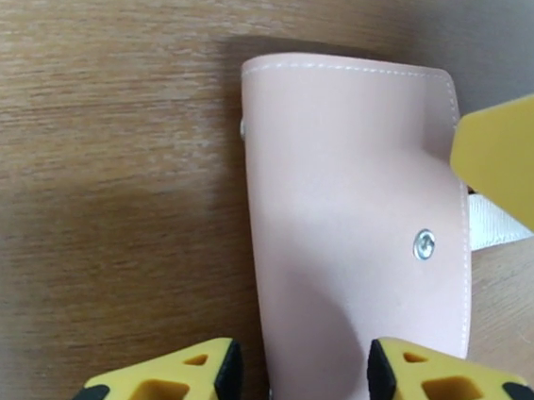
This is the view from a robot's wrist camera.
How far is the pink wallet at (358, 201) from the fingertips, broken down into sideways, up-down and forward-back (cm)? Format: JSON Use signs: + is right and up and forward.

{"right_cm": 1, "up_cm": 3, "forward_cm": 2}

